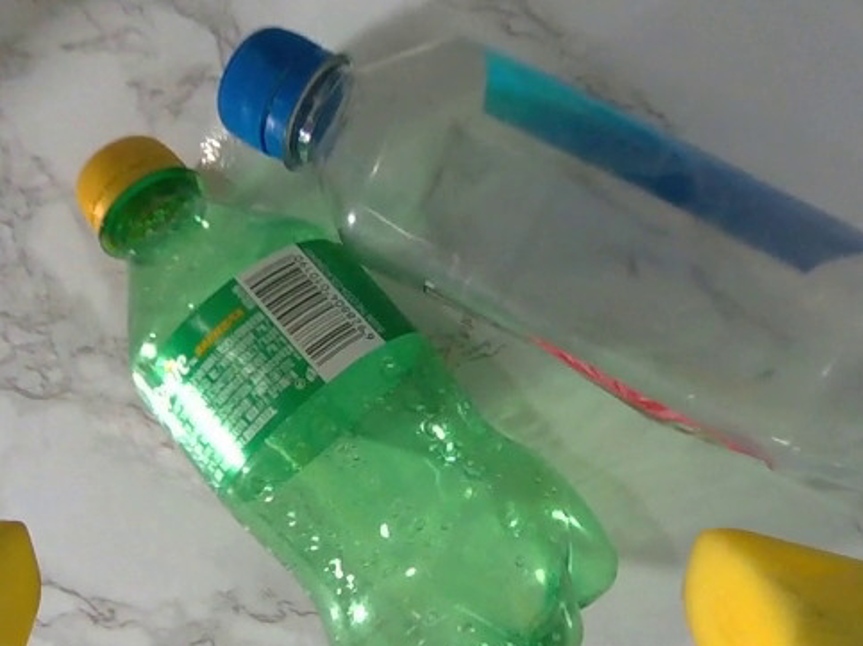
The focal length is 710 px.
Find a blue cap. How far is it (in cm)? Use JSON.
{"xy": [268, 75], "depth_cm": 16.5}
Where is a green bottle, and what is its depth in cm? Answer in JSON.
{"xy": [447, 557], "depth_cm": 13.5}
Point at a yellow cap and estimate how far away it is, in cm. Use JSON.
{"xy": [129, 159], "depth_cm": 18.3}
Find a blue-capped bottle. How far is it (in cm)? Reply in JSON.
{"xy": [490, 186], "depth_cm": 16.2}
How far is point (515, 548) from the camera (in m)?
0.137
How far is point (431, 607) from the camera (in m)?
0.136
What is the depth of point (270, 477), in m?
0.142
